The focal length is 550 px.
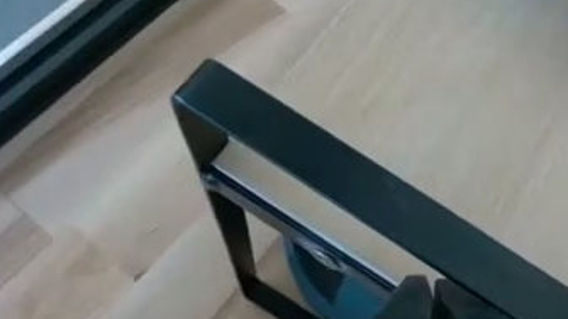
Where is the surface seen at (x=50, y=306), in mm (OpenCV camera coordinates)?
(-107, 69, 273)

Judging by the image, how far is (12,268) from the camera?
0.281 metres

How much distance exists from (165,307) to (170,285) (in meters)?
0.011

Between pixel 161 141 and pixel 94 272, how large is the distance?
0.241ft

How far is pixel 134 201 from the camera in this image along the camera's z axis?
291mm

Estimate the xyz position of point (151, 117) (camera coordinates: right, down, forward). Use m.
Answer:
(-0.068, -0.021, 0.309)

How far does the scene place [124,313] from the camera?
270 mm

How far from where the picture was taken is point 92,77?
0.317 m

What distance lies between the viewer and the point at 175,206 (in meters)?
0.290

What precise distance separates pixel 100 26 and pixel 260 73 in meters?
0.084

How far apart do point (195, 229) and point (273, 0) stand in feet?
0.467

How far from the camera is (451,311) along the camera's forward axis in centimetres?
8.2

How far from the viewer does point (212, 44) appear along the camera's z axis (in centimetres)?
32.4

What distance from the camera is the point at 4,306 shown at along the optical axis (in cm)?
27.4

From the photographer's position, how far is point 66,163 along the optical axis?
0.299 metres

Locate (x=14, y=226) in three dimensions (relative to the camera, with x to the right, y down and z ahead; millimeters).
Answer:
(-128, 33, 289)

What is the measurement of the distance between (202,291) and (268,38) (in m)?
0.146

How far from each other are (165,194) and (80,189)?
0.134ft
